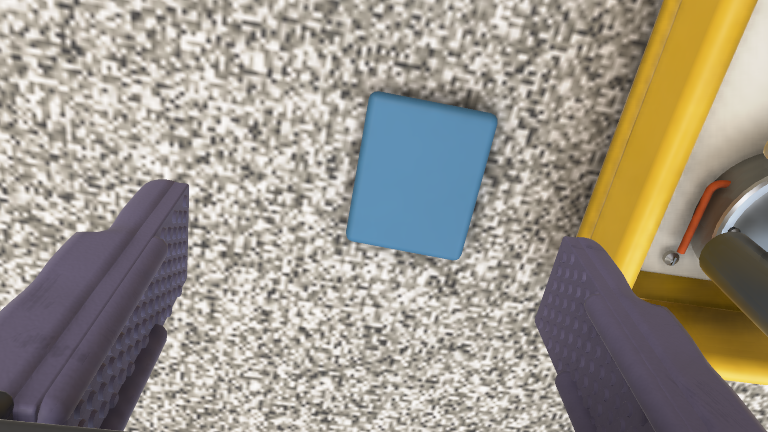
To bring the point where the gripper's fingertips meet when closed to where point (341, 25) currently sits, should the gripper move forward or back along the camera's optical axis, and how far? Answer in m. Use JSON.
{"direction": "forward", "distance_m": 0.271}

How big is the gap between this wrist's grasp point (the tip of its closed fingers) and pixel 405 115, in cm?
29.9

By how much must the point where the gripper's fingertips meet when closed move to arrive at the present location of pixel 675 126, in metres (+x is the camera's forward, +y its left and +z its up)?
(0.229, -0.194, 0.069)

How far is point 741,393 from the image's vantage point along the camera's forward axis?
60.1 cm

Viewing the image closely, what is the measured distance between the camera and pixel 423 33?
0.43 m

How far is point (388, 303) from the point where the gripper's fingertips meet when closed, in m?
0.39

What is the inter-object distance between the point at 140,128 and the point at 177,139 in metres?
0.03

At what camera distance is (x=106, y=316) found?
94 millimetres

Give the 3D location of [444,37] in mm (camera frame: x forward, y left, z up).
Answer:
(431, -45, 132)

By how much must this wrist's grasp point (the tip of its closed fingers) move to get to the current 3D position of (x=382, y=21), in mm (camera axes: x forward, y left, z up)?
(271, -2, 152)

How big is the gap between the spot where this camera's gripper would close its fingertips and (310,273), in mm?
372

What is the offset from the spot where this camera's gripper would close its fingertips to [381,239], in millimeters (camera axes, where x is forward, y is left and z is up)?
(333, -1, -9)

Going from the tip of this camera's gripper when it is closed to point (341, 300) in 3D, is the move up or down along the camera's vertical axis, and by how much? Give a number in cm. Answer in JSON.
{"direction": "down", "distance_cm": 6.6}

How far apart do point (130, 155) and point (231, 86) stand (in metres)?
0.10

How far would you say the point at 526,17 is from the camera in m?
0.43

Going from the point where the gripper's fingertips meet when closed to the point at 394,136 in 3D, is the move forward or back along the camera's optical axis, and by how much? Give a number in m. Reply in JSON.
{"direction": "forward", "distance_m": 0.293}

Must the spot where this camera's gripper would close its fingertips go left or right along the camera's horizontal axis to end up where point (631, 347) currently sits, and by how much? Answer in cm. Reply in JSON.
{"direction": "right", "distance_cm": 5.0}

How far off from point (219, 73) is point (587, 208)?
31.4 cm

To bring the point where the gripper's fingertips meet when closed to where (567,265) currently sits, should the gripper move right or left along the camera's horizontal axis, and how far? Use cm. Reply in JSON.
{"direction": "right", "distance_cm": 4.9}

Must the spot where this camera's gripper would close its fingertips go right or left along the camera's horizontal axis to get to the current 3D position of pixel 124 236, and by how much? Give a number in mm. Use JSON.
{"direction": "left", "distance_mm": 48}
